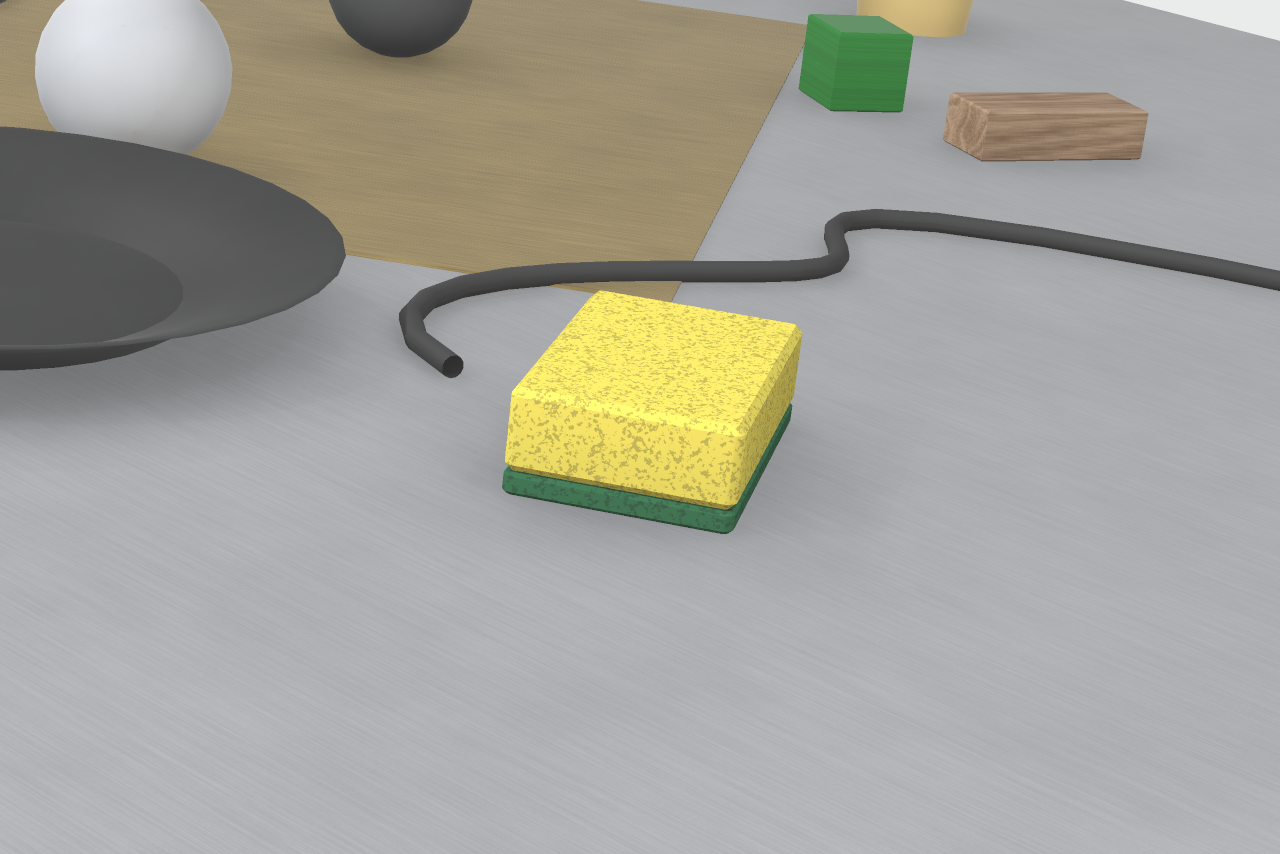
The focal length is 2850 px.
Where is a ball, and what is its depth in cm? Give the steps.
Pixel: (134, 71)
Endpoints: (35, 77), (231, 77)
Size in the image = 231 - 35 = 196 px
True size: about 6.1 cm
Distance = focal length * true size / size in the image = 2850 * 6.1 / 196 = 88.7 cm
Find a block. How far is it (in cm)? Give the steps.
Pixel: (855, 63)
Endpoints: (803, 56), (908, 70)
Size in the image = sqrt((908 - 803)^2 + (70 - 56)^2) = 106 px
True size: about 4.2 cm
Distance = focal length * true size / size in the image = 2850 * 4.2 / 106 = 112.9 cm
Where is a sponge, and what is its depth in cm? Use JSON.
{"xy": [653, 411], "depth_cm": 68.1}
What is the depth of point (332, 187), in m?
0.924
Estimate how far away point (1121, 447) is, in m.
0.777
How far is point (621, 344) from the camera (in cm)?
72.4
